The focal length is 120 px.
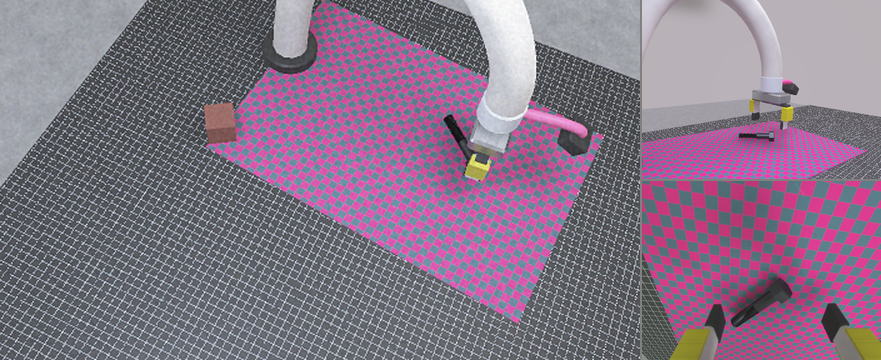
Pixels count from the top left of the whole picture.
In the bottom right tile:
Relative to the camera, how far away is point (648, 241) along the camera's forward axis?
0.437 feet

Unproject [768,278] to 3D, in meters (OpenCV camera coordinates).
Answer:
(0.008, 0.010, 0.151)

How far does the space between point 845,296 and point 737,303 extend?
0.147 metres

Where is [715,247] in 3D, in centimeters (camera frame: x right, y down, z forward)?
(-5.0, -2.5, 13.3)

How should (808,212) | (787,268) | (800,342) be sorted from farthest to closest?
(800,342)
(787,268)
(808,212)

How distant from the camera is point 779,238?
125 mm

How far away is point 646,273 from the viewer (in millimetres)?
159

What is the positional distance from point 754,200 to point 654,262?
0.139 m

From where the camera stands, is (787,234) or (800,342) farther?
(800,342)

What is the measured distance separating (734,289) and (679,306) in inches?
3.75

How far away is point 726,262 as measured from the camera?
0.142m

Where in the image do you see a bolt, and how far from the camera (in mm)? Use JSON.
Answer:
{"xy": [764, 301], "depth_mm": 146}

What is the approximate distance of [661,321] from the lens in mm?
211

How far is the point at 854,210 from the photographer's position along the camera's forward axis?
0.109 meters

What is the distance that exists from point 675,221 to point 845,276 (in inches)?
7.69

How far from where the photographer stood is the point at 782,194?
0.344 ft

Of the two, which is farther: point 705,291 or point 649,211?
point 705,291

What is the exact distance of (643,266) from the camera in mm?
153
